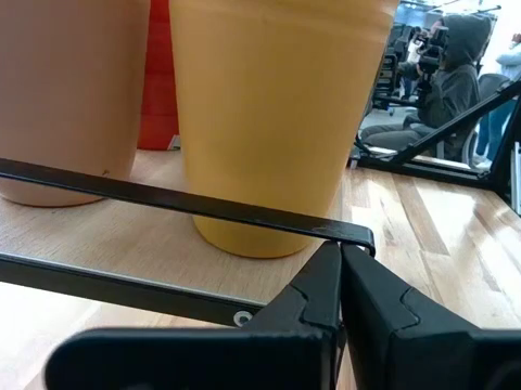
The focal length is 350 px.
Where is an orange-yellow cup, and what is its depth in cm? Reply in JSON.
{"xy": [278, 57], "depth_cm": 11.7}
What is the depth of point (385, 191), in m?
0.672
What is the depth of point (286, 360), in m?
0.035
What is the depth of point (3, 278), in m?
0.128
